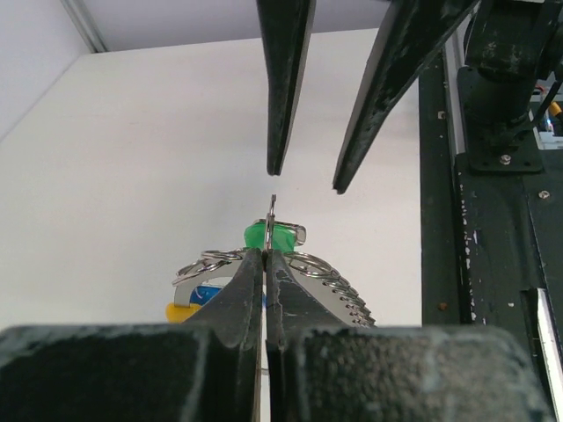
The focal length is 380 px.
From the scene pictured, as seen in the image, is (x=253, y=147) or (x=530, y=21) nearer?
(x=530, y=21)

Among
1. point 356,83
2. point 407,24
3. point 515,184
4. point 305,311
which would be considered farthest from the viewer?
point 356,83

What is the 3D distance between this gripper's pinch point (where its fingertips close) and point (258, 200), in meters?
0.31

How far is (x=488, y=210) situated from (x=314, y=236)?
0.583ft

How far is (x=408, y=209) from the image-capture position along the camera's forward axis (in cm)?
41.2

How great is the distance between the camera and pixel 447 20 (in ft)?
0.34

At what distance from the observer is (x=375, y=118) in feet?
0.41

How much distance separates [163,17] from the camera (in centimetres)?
78.0

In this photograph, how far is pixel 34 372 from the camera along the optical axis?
0.100 feet

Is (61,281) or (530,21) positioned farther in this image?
(61,281)

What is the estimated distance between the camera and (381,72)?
0.12 meters

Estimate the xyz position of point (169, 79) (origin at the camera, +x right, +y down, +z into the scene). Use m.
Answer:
(-0.204, -0.238, 0.681)

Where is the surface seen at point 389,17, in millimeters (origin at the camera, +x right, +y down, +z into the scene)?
(31, -56, 110)

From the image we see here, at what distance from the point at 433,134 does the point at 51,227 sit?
51.3 cm

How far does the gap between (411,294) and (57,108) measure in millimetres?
692

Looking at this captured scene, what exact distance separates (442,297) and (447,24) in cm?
29.7

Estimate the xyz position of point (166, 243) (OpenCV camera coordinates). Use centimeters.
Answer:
(-13.6, 3.8, 44.3)

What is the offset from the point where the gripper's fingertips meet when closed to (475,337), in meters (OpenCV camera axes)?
(0.024, -0.007, -0.116)

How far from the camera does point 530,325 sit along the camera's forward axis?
314 millimetres

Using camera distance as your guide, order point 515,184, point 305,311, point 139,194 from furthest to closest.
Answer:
point 139,194 → point 515,184 → point 305,311

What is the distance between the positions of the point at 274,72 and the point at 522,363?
0.11m

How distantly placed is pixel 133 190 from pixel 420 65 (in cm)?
46.8

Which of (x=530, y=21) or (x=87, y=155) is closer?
(x=530, y=21)

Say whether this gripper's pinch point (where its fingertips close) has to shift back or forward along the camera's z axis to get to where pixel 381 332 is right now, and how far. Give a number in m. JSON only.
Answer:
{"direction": "back", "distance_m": 0.115}

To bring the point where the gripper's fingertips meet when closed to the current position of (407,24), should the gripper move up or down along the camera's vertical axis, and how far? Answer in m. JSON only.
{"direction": "up", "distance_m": 0.070}

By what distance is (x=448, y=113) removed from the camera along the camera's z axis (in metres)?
0.50

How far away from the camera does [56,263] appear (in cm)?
45.4
